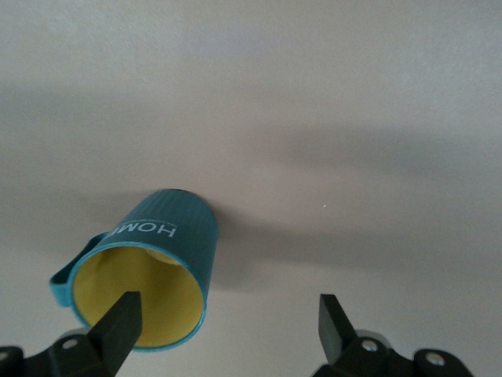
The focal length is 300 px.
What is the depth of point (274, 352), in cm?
31.8
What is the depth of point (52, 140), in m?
0.246
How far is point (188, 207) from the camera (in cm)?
23.2
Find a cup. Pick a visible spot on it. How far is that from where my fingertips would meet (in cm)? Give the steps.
Where the fingertips would meet: at (232, 300), depth ~ 16.4 cm
Cup: at (162, 265), depth ~ 27.7 cm
Forward = object depth - fingertip depth = 27.7 - 16.4 = 11.3 cm
Right of the fingertips ~ -7.2 cm
Down from the fingertips ~ 0.9 cm
Straight-line distance = sqrt(forward**2 + right**2 + down**2) = sqrt(11.3**2 + (-7.2)**2 + 0.9**2) = 13.4 cm
